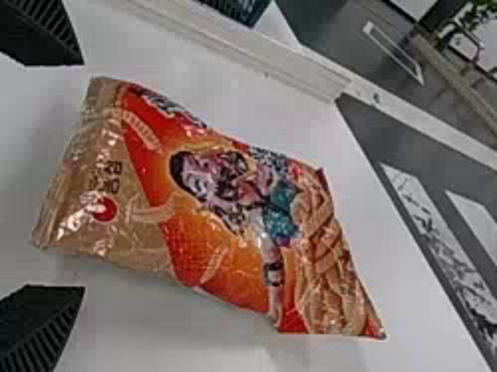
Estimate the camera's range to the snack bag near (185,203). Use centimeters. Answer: The camera is 24.1cm from the snack bag near (185,203).
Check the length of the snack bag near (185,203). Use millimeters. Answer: close to 198mm
